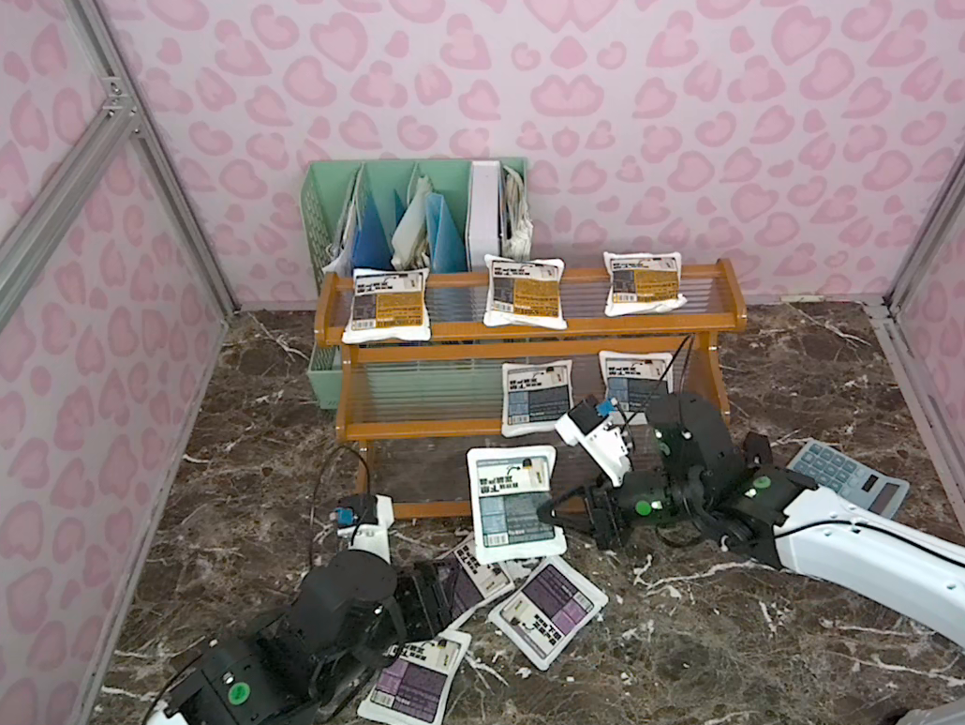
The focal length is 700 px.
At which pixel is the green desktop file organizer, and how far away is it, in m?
(438, 216), 0.991 m
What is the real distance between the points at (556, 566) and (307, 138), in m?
0.707
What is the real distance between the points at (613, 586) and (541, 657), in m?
0.130
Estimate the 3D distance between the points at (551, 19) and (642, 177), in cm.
27.7
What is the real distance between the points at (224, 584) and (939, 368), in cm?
115.1
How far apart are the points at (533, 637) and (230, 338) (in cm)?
72.7
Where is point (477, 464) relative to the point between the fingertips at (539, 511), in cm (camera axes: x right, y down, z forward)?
-6.9, -5.0, 1.0
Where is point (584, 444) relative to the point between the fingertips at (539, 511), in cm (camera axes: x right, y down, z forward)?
4.5, -8.0, -5.1
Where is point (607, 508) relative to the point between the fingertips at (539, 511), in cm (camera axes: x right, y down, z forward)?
6.6, -2.0, -8.1
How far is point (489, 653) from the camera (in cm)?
86.0
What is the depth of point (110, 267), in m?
0.956
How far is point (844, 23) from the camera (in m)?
0.917
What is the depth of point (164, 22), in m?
0.900
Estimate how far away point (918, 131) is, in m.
1.026
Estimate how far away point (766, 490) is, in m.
0.620
